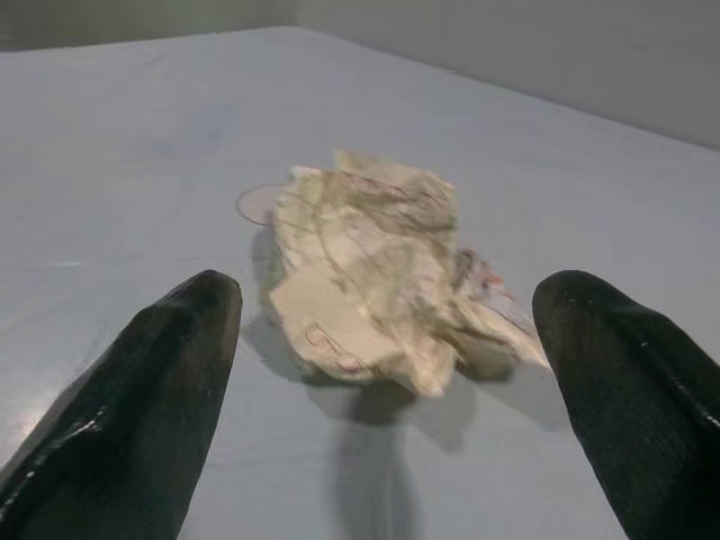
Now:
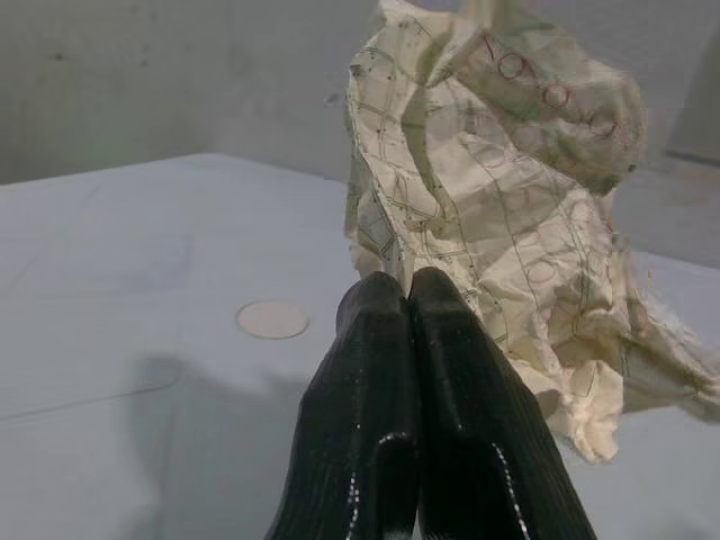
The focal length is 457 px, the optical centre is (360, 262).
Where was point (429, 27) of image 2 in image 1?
moved
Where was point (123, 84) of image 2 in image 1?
out of view
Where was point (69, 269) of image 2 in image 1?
[134, 131]
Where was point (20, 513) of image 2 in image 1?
[43, 350]
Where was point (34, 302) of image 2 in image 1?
[96, 159]
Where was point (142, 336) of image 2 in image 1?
[184, 206]
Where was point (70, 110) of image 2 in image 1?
out of view
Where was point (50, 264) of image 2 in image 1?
[118, 125]
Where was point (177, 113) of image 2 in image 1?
out of view
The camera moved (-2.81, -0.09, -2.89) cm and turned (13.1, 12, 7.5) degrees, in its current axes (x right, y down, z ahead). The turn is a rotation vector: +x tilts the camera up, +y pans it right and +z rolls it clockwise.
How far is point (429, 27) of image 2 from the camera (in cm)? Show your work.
In image 1: it moved, so can't triangulate
Depth by eye ≈ 13.2 cm
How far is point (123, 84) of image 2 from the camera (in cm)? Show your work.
In image 1: out of view, so can't triangulate
Depth by eye ≈ 86.1 cm
